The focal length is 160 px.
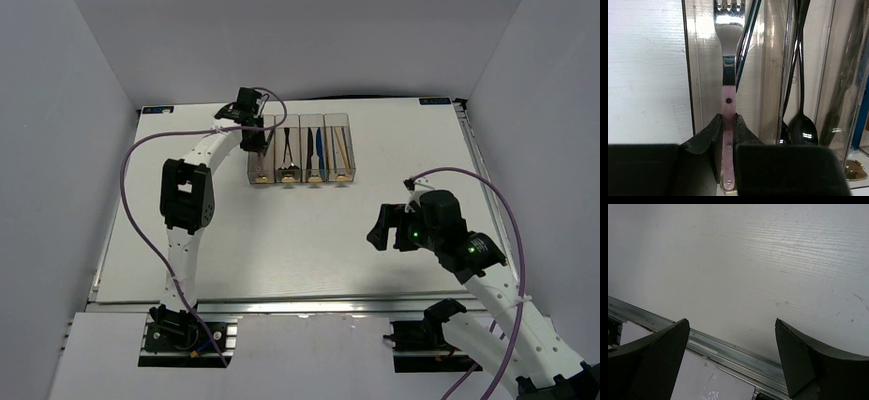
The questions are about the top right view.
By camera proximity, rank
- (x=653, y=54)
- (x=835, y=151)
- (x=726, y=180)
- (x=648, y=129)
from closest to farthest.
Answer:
(x=726, y=180), (x=653, y=54), (x=648, y=129), (x=835, y=151)

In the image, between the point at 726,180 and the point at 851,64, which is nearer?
the point at 726,180

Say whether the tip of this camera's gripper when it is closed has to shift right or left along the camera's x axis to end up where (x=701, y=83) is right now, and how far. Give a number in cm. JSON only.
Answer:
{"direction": "left", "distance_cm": 3.4}

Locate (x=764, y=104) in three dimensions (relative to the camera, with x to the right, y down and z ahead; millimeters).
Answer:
(38, 7, 205)

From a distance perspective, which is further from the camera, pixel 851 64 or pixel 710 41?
pixel 851 64

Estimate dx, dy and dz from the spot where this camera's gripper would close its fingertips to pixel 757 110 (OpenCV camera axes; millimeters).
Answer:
(34, -3, 57)

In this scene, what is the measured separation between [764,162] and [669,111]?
18.3cm

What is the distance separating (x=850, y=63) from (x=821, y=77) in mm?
41

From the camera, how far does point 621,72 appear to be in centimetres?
17.3

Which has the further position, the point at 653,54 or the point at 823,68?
the point at 823,68

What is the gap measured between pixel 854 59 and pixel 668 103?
23.8 centimetres

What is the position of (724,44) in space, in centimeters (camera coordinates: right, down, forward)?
(-0.9, -4.5, 13.1)

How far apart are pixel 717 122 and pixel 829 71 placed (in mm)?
165

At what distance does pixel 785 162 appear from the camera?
0.103 feet

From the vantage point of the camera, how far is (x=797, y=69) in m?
0.196

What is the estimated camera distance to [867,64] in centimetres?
20.6

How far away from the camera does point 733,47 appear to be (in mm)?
131

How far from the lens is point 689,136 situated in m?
0.206

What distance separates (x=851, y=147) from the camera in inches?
9.56

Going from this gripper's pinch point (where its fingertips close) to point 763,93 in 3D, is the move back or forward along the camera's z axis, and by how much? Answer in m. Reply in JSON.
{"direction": "forward", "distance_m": 0.051}

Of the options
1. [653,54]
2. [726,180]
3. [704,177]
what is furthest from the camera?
[653,54]

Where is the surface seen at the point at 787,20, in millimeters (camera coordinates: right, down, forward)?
(58, -89, 177)

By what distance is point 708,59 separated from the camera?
0.591 feet

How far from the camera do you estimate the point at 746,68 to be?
18.9 centimetres

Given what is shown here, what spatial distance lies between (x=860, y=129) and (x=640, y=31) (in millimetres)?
310

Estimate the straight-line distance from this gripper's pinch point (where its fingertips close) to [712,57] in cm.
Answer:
7.4

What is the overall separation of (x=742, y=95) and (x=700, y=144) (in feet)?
0.412
